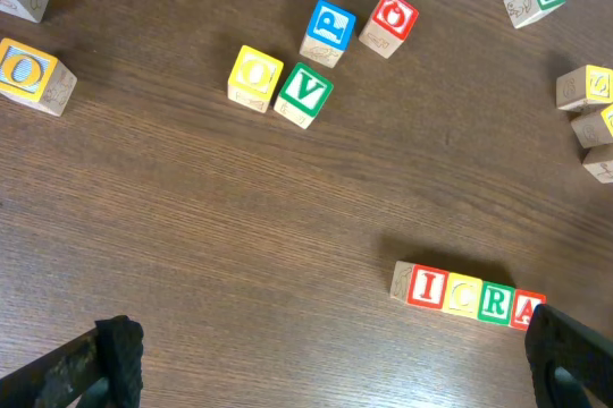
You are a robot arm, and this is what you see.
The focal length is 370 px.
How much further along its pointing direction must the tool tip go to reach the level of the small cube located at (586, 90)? 26.2 cm.
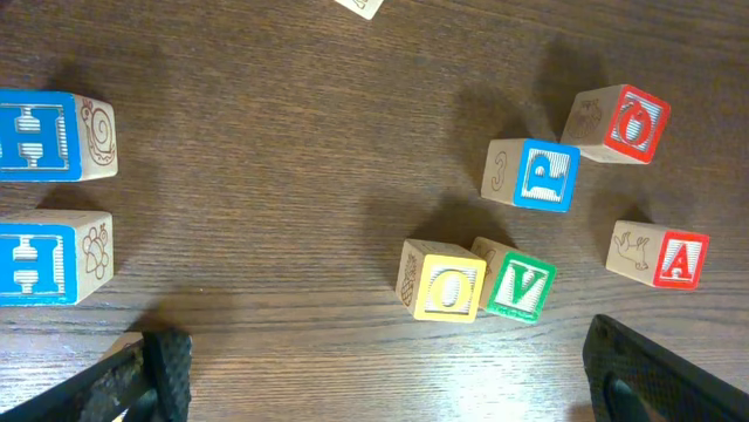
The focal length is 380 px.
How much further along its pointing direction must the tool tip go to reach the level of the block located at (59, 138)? 5.5 cm.
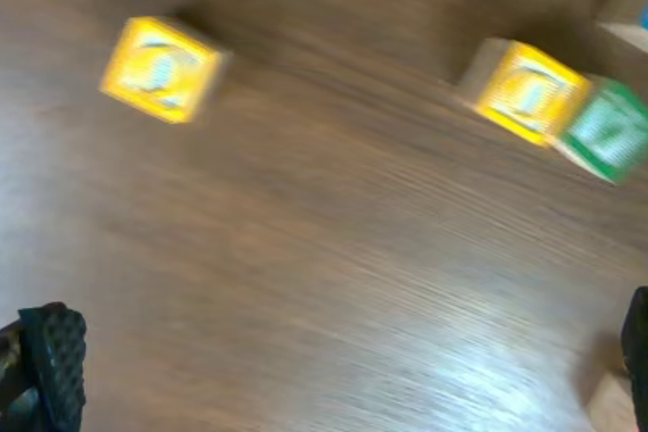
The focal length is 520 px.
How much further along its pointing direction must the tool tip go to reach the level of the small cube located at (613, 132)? 11.1 cm.
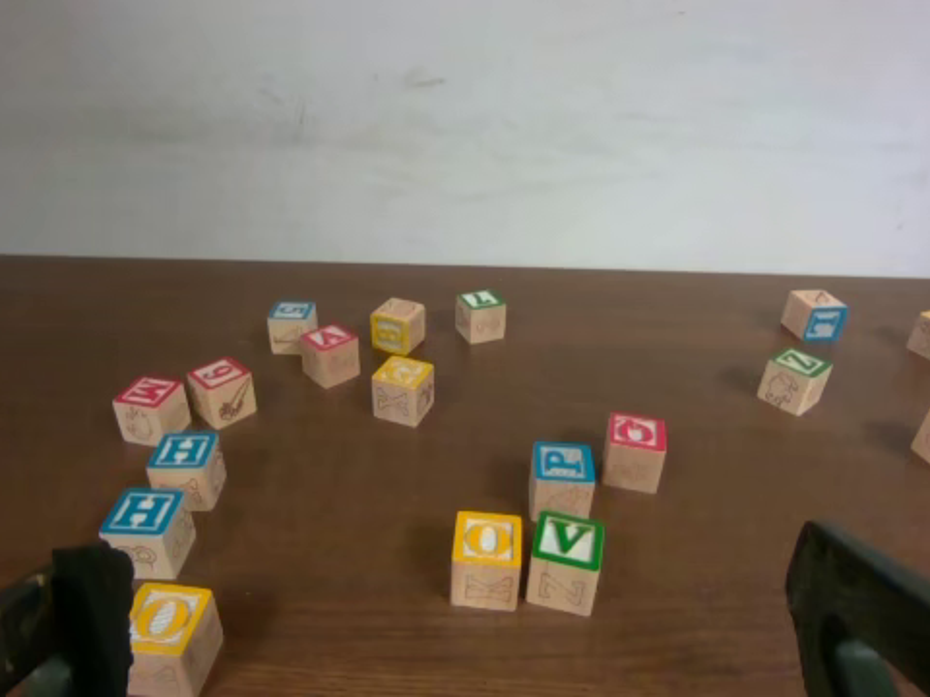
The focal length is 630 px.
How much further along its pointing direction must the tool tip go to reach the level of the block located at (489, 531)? 14.9 cm.
